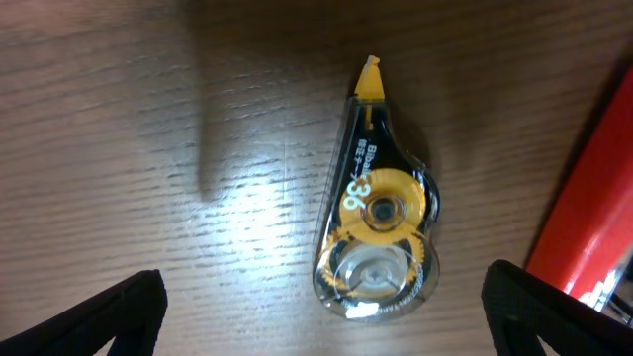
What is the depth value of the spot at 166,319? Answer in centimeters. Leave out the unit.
14.6
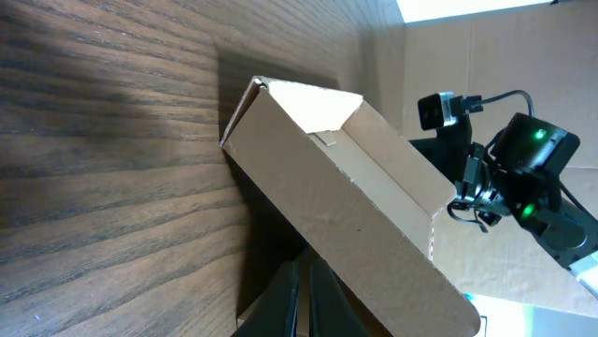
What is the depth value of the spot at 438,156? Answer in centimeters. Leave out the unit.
33.9
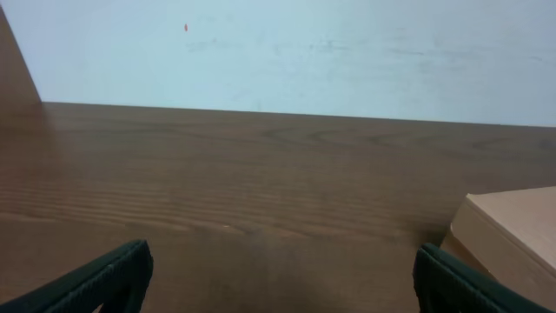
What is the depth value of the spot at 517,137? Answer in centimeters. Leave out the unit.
54.9
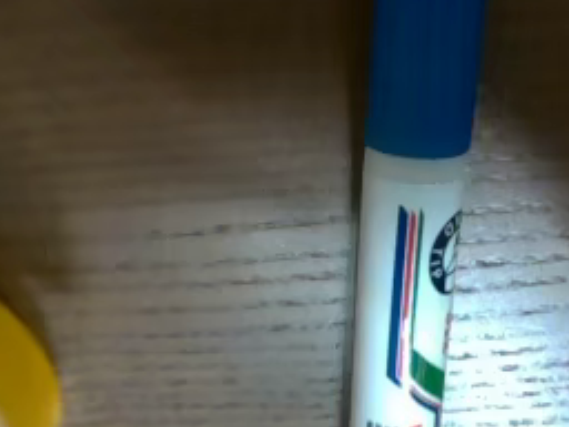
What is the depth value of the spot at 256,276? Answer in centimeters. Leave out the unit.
12.2
